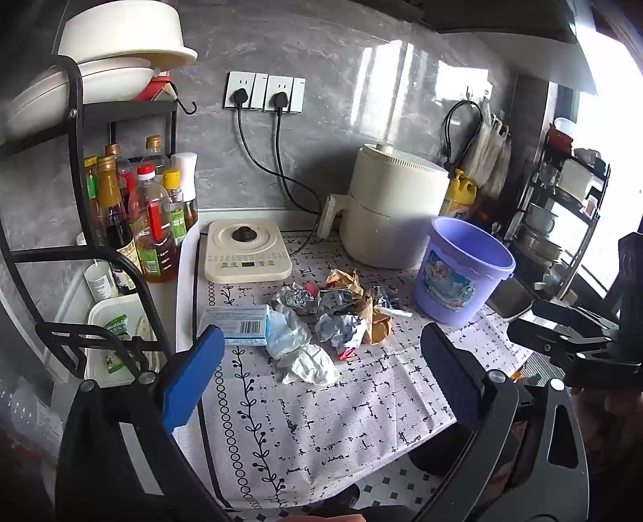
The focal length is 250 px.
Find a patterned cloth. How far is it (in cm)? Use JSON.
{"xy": [321, 409], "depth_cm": 27.4}
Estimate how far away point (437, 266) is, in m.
0.409
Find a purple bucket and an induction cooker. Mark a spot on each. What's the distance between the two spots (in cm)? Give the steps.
Purple bucket: at (462, 269), depth ≈ 36.3 cm
Induction cooker: at (247, 251), depth ≈ 49.1 cm
Gap across the image ≈ 38.6 cm
Depth gap = 49.1 − 36.3 = 12.8 cm
Distance = √(gap across the image² + depth gap²) = √(38.6² + 12.8²) = 40.7 cm
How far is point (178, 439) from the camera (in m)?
0.190
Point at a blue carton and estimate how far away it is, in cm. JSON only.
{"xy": [237, 325], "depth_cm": 32.7}
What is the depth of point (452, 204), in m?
0.735
